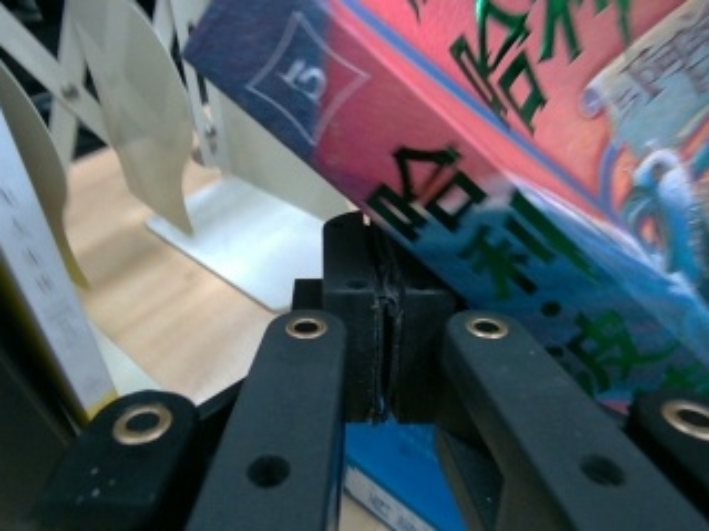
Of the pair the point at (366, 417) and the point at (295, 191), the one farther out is the point at (295, 191).
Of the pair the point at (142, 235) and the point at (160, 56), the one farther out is the point at (142, 235).
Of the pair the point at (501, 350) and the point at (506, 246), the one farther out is the point at (506, 246).
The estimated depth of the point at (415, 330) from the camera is 85 millimetres.
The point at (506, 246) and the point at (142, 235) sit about 288 millimetres from each other.
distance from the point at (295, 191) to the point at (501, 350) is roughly 286 millimetres
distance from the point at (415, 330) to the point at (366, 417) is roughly 19 millimetres
